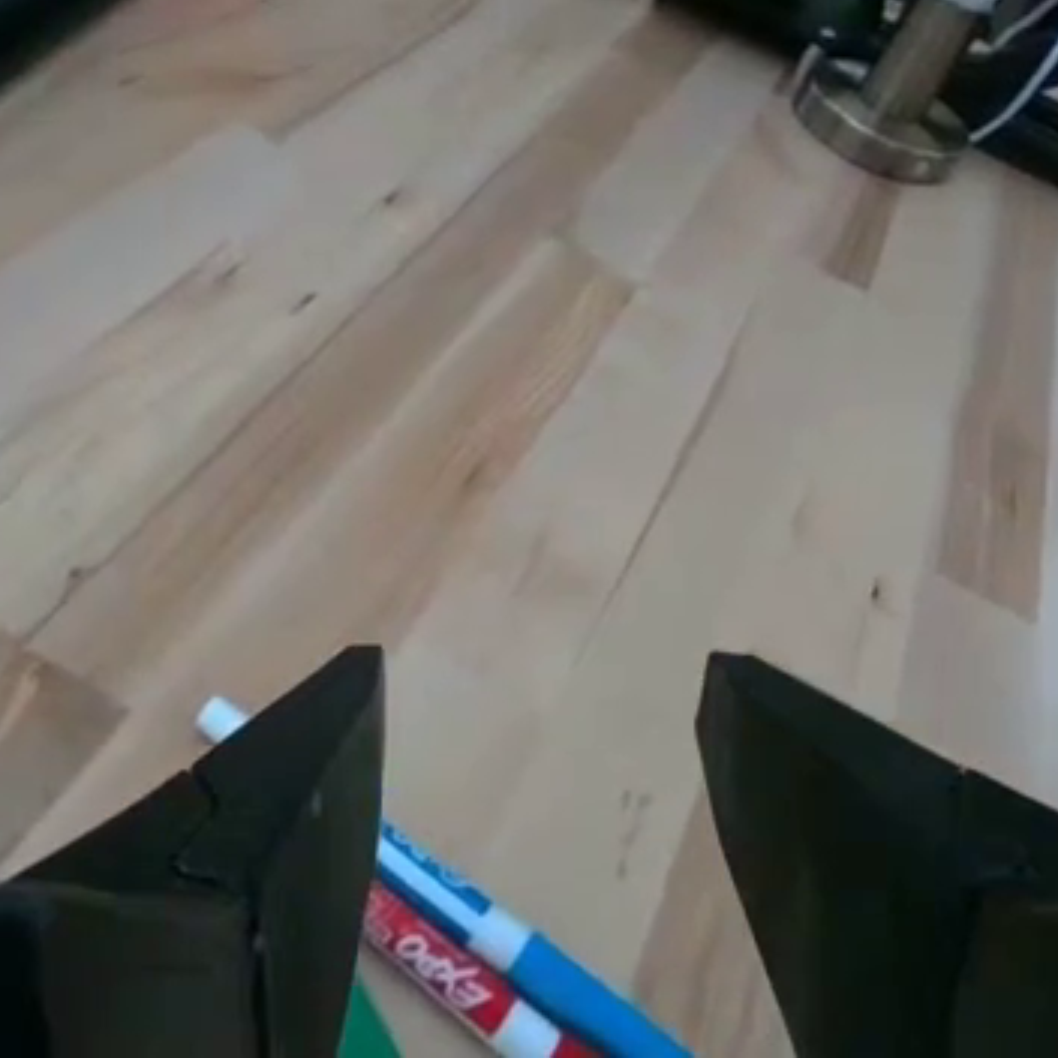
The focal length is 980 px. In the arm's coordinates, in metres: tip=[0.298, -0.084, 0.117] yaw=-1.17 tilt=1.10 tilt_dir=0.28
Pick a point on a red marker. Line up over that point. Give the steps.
Red marker: pixel (464, 984)
Going straight down, the gripper lands at: (362, 1019)
Gap right in the image ≈ 0.020 m
Gap up in the image ≈ 0.007 m
Image right, in the arm's axes = (cos(yaw), sin(yaw)) = (cos(-1.17), sin(-1.17)) = (0.390, -0.921)
Image up, in the arm's axes = (-sin(yaw), cos(yaw)) = (0.921, 0.390)
Move = gap right × image right + gap up × image up = 0.020 × (0.390, -0.921) + 0.007 × (0.921, 0.390) = (0.014, -0.016) m
Target = tip + move = (0.298, -0.084) + (0.014, -0.016) = (0.312, -0.100) m
Length of the move = √(0.014² + (-0.016)²) = 0.021 m
Lined up already (within 0.02 m)? 0.021 ≥ 0.02, so no
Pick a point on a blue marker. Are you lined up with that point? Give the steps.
Blue marker: pixel (557, 984)
Going straight down, the gripper lands at: (362, 1019)
Gap right in the image ≈ 0.040 m
Gap up in the image ≈ 0.007 m
Image right, in the arm's axes = (cos(yaw), sin(yaw)) = (cos(-1.17), sin(-1.17)) = (0.390, -0.921)
Image up, in the arm's axes = (-sin(yaw), cos(yaw)) = (0.921, 0.390)
Move = gap right × image right + gap up × image up = 0.040 × (0.390, -0.921) + 0.007 × (0.921, 0.390) = (0.022, -0.034) m
Target = tip + move = (0.298, -0.084) + (0.022, -0.034) = (0.320, -0.118) m
Length of the move = √(0.022² + (-0.034)²) = 0.040 m
Lined up (within 0.02 m)? 0.040 ≥ 0.02, so no
